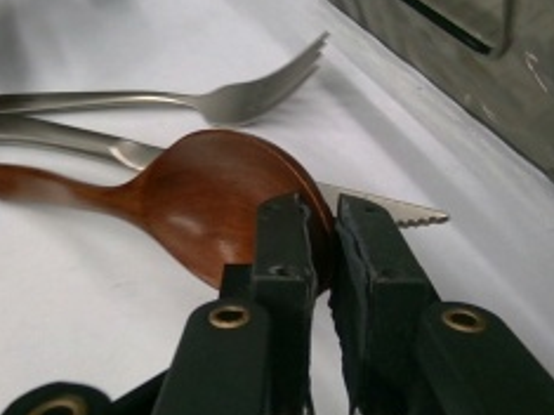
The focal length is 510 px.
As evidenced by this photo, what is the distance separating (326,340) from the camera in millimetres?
132

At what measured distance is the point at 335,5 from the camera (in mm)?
219

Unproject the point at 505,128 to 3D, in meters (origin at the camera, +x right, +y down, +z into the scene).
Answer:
(0.068, -0.023, 0.152)

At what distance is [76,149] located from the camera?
215 millimetres

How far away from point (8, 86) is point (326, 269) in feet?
0.79

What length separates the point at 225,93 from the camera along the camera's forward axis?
0.684 ft

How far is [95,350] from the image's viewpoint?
0.16 m

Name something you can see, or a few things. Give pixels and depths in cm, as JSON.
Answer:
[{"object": "wooden spoon", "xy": [203, 199], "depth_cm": 14.1}, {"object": "white table", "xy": [3, 364], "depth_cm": 17.0}, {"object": "serrated knife", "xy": [60, 137], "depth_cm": 22.2}, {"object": "fork", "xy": [168, 100], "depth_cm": 21.4}]

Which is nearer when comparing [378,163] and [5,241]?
[378,163]

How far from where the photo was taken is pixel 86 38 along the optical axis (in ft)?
0.89

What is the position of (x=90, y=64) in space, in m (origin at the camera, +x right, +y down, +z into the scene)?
(-0.094, -0.072, 0.255)

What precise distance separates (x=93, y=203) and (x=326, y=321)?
0.10 m

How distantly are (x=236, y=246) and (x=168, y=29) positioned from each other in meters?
0.17

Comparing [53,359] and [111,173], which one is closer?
[53,359]

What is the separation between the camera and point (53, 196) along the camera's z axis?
0.651 ft

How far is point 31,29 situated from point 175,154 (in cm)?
19.6

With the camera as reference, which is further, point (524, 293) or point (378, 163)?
point (378, 163)

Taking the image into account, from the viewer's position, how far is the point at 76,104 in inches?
9.10
